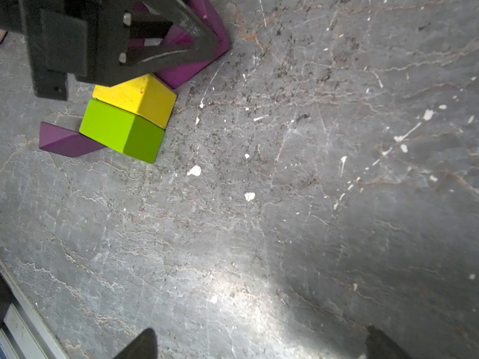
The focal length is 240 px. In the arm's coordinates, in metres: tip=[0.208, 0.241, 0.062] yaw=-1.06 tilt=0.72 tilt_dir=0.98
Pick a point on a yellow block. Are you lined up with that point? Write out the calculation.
Yellow block: at (137, 98)
Where the gripper would land, going straight down: (300, 308)
Gap right in the image ≈ -0.111 m
Gap up in the image ≈ 0.134 m
Image right, in the arm's axes = (cos(yaw), sin(yaw)) = (cos(-1.06), sin(-1.06)) = (0.489, -0.872)
Image up, in the arm's axes = (-sin(yaw), cos(yaw)) = (0.872, 0.489)
Move = gap right × image right + gap up × image up = -0.111 × (0.489, -0.872) + 0.134 × (0.872, 0.489) = (0.063, 0.162) m
Goal = tip + move = (0.208, 0.241) + (0.063, 0.162) = (0.271, 0.403) m
Distance to move = √(0.063² + 0.162²) = 0.174 m
Lined up (within 0.02 m)? 0.174 ≥ 0.02, so no
